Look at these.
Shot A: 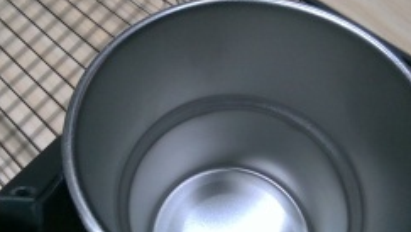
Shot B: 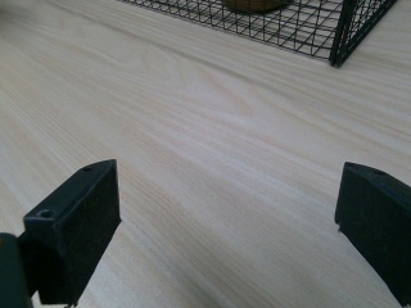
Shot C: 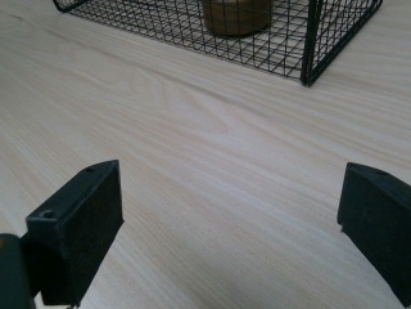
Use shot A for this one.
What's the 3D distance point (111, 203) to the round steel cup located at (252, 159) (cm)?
Around 5.5 cm
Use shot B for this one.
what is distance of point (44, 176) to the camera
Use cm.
Around 17.0 cm
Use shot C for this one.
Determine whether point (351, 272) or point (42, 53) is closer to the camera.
Point (351, 272)
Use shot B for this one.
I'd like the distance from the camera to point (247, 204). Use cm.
Around 14.1 cm
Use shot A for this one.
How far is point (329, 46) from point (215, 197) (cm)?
Around 6.5 cm
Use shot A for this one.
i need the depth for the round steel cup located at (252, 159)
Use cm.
Around 12.2 cm
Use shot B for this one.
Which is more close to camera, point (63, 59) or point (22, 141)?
Point (22, 141)
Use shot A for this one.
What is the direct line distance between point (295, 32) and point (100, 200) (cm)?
Around 5.6 cm
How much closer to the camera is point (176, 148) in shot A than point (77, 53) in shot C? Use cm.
19.0 cm
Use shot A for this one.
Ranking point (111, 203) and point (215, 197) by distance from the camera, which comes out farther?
Point (215, 197)
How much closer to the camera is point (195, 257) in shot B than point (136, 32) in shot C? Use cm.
18.2 cm
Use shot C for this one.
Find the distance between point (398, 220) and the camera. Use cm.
Around 6.8 cm
